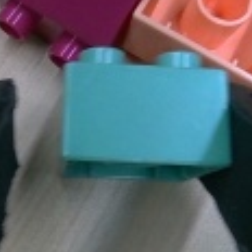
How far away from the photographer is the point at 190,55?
0.283ft

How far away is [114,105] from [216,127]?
18 millimetres

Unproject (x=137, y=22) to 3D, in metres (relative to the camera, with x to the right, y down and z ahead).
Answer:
(0.002, -0.023, 0.104)

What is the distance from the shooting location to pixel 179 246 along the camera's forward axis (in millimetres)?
119

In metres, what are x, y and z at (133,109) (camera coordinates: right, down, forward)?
(0.001, -0.003, 0.090)

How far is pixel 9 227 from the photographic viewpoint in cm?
11.4

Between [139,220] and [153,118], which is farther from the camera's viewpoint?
[139,220]

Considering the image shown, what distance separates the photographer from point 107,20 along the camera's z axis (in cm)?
10.5

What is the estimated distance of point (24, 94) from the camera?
121 mm

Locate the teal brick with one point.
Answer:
(144,114)

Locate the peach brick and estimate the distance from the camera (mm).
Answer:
[222,1], 113 mm

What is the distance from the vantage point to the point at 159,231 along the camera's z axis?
119 millimetres

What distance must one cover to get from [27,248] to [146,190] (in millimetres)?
33

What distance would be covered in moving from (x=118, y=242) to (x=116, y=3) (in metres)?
0.057

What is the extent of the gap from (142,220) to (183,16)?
0.166 feet

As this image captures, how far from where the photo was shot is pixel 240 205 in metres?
0.082

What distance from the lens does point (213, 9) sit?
11.5cm
